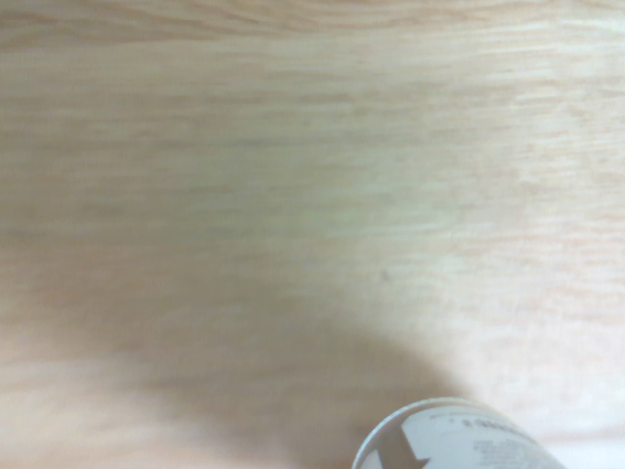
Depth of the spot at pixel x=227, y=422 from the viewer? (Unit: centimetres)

17.3

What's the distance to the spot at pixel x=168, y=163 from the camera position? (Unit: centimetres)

16.9

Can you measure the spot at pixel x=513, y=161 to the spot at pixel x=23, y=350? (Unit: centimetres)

13.3

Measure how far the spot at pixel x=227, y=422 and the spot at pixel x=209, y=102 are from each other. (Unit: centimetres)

8.2

